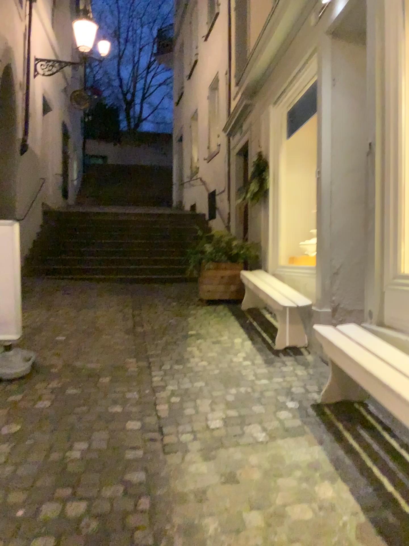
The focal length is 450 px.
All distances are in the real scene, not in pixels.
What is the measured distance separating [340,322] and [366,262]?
0.89 meters

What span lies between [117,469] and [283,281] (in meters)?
2.96

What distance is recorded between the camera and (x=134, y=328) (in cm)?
471

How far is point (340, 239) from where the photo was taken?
12.3ft

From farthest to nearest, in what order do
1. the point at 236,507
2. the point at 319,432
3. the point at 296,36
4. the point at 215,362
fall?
the point at 296,36 > the point at 215,362 > the point at 319,432 > the point at 236,507

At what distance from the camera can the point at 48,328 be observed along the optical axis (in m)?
4.51

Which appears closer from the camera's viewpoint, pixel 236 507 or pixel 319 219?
pixel 236 507

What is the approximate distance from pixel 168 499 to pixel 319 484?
0.68 meters

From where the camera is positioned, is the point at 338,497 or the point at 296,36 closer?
the point at 338,497

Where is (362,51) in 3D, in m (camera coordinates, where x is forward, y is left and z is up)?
(3.66, -1.28, 1.74)

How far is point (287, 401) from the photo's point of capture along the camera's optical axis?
9.51ft

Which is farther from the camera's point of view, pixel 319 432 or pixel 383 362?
pixel 319 432

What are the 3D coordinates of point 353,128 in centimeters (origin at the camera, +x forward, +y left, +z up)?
(375, -124, 115)

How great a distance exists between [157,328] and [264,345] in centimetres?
120

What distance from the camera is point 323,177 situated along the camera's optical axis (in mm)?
3836

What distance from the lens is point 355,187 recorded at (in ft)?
12.1

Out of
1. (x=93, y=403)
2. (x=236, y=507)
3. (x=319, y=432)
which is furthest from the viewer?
(x=93, y=403)

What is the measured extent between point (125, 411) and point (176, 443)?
0.52m

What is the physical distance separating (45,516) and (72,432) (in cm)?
70

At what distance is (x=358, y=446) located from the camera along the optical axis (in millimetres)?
2328

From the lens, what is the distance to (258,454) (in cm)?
231

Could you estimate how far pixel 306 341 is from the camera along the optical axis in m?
3.95

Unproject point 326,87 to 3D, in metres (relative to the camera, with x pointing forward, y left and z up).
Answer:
(3.68, -1.00, 1.46)
